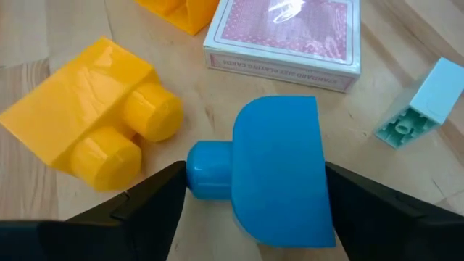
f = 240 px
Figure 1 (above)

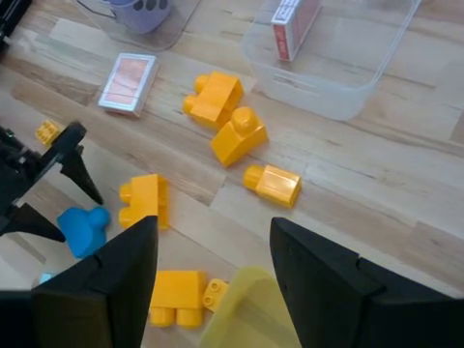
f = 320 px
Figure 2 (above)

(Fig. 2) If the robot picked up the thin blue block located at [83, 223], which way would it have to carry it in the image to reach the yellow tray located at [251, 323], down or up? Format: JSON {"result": "down"}
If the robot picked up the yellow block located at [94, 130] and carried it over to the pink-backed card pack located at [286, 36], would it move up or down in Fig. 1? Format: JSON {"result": "up"}
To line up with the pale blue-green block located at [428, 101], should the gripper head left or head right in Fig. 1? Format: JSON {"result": "right"}
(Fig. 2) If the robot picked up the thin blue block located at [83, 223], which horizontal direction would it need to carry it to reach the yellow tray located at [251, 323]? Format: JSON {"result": "right"}
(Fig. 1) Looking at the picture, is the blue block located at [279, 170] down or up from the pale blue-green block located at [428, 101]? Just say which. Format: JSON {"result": "down"}
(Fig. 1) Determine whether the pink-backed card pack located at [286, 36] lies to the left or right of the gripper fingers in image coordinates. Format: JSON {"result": "right"}
